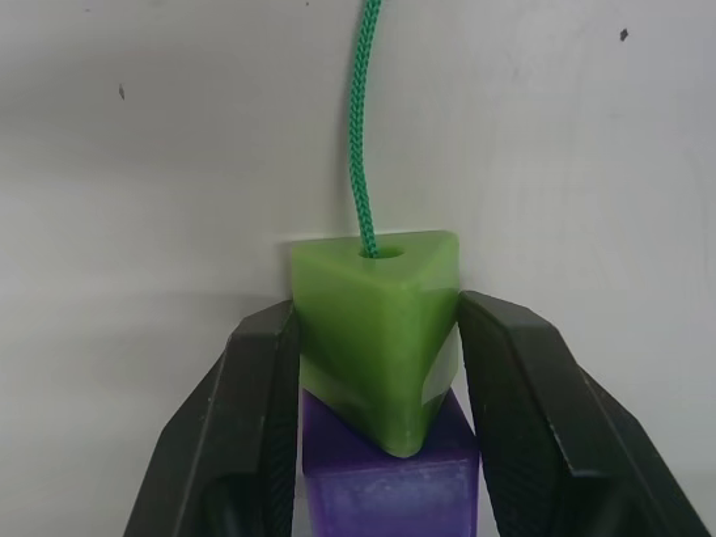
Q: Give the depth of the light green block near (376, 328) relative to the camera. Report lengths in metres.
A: approx. 0.081 metres
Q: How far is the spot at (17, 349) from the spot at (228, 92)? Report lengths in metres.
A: approx. 0.069 metres
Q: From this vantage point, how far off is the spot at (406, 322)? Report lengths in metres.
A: approx. 0.080 metres
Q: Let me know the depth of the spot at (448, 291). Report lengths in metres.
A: approx. 0.092 metres
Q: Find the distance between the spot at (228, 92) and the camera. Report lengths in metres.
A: approx. 0.091 metres
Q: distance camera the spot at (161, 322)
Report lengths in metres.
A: approx. 0.105 metres
